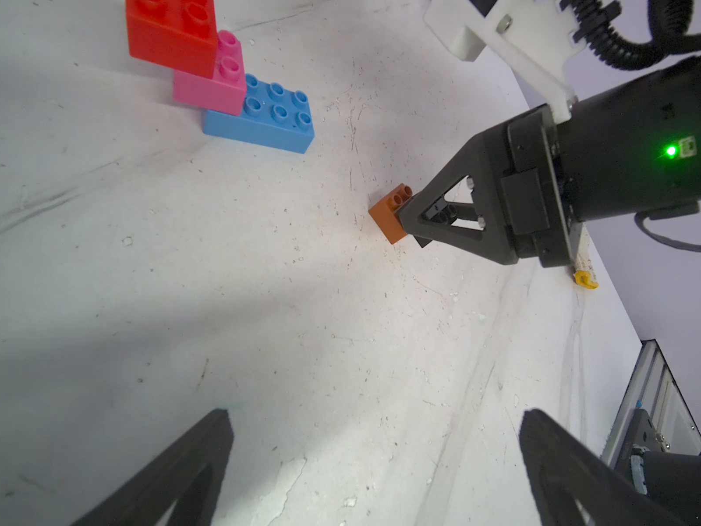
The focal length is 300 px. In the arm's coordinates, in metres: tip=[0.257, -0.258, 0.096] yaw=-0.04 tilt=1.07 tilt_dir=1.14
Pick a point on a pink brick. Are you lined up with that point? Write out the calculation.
Pink brick: pixel (212, 86)
Spot straight below the gripper: (293, 425)
Offset right in the picture ≈ -0.077 m
Offset up in the picture ≈ 0.141 m
Picture right, in the arm's axes = (cos(yaw), sin(yaw)) = (cos(-0.04), sin(-0.04)) = (0.999, -0.040)
Picture up, in the arm's axes = (-sin(yaw), cos(yaw)) = (0.040, 0.999)
Move = offset right * picture right + offset up * picture up = -0.077 * (0.999, -0.040) + 0.141 * (0.040, 0.999) = (-0.071, 0.144) m
Goal = tip + move = (0.257, -0.258) + (-0.071, 0.144) = (0.186, -0.114) m
Distance to move = sqrt((-0.071)^2 + 0.144^2) = 0.161 m
Lined up (within 0.02 m)? 0.161 >= 0.02, so no
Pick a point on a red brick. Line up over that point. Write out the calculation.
Red brick: pixel (171, 36)
Spot straight below the gripper: (293, 425)
Offset right in the picture ≈ -0.093 m
Offset up in the picture ≈ 0.134 m
Picture right, in the arm's axes = (cos(yaw), sin(yaw)) = (cos(-0.04), sin(-0.04)) = (0.999, -0.040)
Picture up, in the arm's axes = (-sin(yaw), cos(yaw)) = (0.040, 0.999)
Move = offset right * picture right + offset up * picture up = -0.093 * (0.999, -0.040) + 0.134 * (0.040, 0.999) = (-0.088, 0.138) m
Goal = tip + move = (0.257, -0.258) + (-0.088, 0.138) = (0.169, -0.120) m
Distance to move = sqrt((-0.088)^2 + 0.138^2) = 0.164 m
Lined up to begin with (within 0.02 m)? 0.164 >= 0.02, so no
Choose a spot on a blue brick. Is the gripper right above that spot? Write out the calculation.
Blue brick: pixel (262, 118)
Spot straight below the gripper: (293, 425)
Offset right in the picture ≈ -0.050 m
Offset up in the picture ≈ 0.154 m
Picture right, in the arm's axes = (cos(yaw), sin(yaw)) = (cos(-0.04), sin(-0.04)) = (0.999, -0.040)
Picture up, in the arm's axes = (-sin(yaw), cos(yaw)) = (0.040, 0.999)
Move = offset right * picture right + offset up * picture up = -0.050 * (0.999, -0.040) + 0.154 * (0.040, 0.999) = (-0.044, 0.156) m
Goal = tip + move = (0.257, -0.258) + (-0.044, 0.156) = (0.213, -0.102) m
Distance to move = sqrt((-0.044)^2 + 0.156^2) = 0.162 m
Lined up (within 0.02 m)? 0.162 >= 0.02, so no
